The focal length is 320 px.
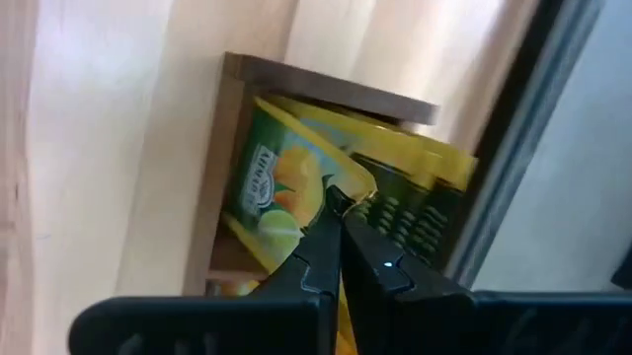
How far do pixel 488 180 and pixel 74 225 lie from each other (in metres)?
0.23

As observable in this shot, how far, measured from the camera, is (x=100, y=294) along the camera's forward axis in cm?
16.3

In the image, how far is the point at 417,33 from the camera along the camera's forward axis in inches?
6.71

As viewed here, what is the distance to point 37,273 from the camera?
15.1cm

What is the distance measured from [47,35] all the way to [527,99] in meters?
0.24

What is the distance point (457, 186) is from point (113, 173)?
0.15m

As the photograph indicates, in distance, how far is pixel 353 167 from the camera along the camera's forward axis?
0.361 feet

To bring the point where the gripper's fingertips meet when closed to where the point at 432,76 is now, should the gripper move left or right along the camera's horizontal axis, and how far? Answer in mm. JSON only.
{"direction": "right", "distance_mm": 56}

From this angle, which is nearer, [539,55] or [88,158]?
[88,158]

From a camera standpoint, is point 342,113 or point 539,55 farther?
point 539,55

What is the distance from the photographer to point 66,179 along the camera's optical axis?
14.3 cm

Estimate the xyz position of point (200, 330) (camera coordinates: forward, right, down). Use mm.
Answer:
(34, -12, 16)

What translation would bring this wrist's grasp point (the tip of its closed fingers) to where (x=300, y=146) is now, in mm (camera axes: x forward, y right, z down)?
(14, -16, -30)

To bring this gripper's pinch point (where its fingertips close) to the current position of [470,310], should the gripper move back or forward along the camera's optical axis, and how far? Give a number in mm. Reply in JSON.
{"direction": "back", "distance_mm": 73}

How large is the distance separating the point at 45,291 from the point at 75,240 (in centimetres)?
3.1

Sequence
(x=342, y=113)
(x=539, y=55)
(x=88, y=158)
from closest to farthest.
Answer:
(x=342, y=113) → (x=88, y=158) → (x=539, y=55)

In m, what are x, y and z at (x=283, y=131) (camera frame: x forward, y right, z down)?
(0.129, -0.012, -0.018)

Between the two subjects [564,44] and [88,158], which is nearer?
[88,158]

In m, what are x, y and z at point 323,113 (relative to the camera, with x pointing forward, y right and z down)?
(0.124, 0.003, -0.024)

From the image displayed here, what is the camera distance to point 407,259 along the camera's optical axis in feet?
0.24

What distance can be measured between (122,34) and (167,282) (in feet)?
0.40

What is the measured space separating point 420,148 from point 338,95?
38 millimetres

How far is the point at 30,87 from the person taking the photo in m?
0.13

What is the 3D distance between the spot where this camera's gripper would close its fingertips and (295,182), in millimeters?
28

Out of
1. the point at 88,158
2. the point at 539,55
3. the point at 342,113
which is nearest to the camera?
the point at 342,113

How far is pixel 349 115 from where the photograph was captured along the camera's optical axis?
0.12 m

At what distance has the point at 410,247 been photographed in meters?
0.11
